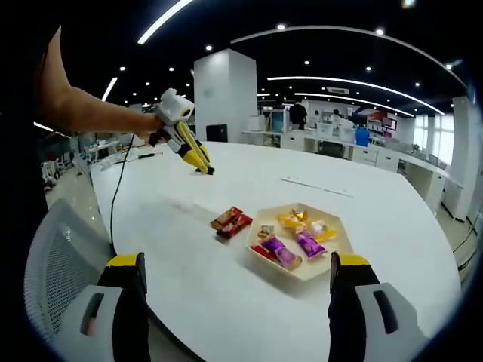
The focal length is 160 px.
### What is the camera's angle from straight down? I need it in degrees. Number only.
68

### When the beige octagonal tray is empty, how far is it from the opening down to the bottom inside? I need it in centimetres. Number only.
2.7

